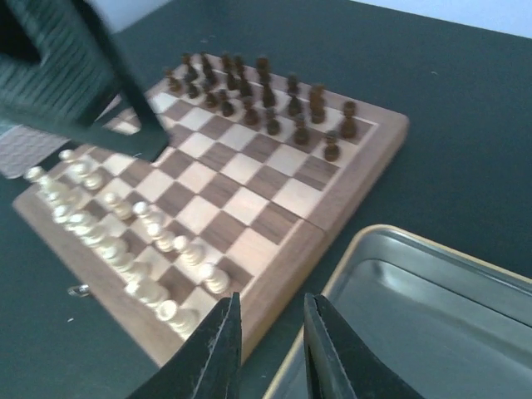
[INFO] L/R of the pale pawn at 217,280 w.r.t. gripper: left
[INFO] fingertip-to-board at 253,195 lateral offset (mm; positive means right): -13
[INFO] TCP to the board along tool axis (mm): 178
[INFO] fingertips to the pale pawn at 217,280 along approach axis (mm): 104
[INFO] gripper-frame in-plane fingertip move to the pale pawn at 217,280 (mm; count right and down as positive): [-36, 75]
